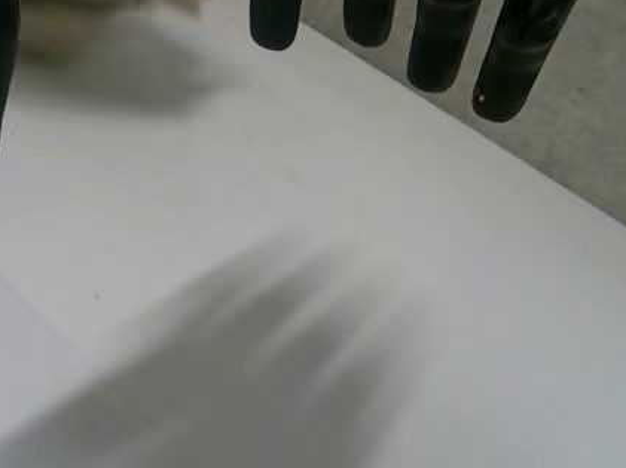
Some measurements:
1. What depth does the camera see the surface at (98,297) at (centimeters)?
approximately 21.7 cm
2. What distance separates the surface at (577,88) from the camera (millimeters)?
approximately 596 mm
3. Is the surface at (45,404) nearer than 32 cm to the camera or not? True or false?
true
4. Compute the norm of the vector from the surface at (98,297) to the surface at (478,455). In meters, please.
approximately 0.162 m
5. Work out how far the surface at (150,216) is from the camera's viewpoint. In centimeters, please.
approximately 27.6 cm
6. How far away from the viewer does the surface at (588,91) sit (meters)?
approximately 0.593 m
